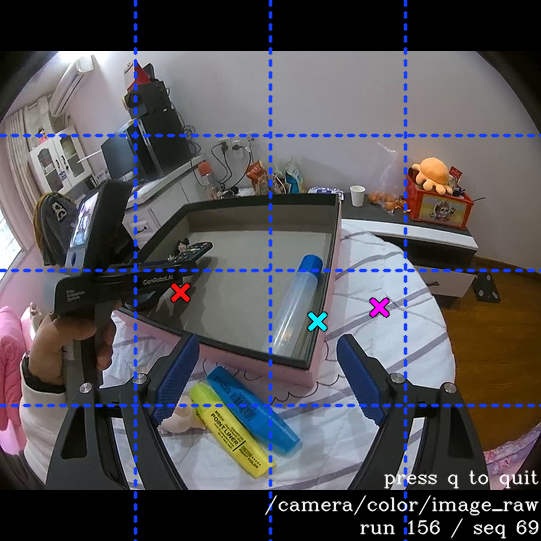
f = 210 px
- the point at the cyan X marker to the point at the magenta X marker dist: 94 millimeters
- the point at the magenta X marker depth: 192 millimeters
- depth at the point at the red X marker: 272 millimeters
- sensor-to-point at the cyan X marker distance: 143 millimeters
